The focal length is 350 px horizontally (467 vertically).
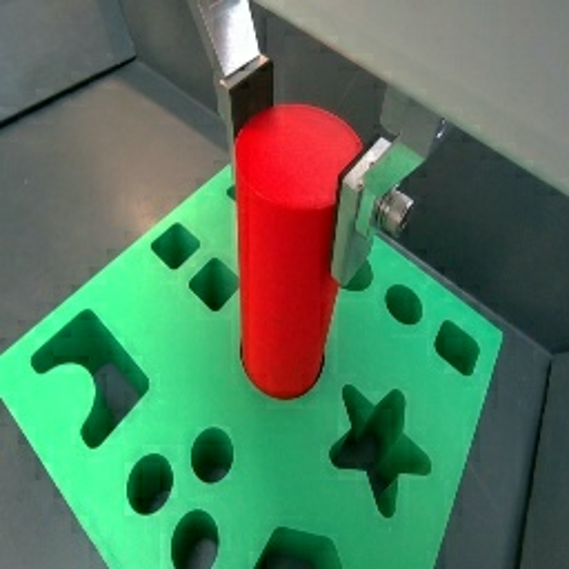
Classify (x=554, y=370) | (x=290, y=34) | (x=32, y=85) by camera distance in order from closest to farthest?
(x=554, y=370) < (x=290, y=34) < (x=32, y=85)

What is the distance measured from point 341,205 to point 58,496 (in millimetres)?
212

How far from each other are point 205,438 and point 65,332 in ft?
0.324

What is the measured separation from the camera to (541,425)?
0.263 metres

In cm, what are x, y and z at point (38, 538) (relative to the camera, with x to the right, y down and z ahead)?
(-13.5, 10.8, 19.4)

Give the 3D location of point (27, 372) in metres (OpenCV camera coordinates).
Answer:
(-0.137, 0.036, 0.188)

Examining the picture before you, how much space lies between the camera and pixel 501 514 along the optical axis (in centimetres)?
22.8

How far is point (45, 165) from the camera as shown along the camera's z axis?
0.345 meters

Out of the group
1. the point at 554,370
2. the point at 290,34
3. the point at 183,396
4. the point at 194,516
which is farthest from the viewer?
the point at 290,34

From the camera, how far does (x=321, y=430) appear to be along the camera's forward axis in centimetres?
19.1

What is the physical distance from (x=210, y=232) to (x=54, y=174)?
19.9 cm

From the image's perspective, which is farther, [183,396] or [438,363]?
[438,363]

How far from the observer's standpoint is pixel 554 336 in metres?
0.290

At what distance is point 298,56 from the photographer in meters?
0.325

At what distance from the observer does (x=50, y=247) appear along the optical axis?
295mm

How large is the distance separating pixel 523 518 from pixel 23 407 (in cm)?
30.7

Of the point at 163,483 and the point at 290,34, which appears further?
the point at 290,34

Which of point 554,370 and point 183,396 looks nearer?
point 183,396

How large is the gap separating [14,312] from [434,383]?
0.302 meters

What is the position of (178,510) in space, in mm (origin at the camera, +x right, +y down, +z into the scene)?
(-47, 81, 164)

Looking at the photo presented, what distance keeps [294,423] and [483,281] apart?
0.219 m

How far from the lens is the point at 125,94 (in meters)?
0.422

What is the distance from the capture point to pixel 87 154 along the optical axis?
0.361 metres
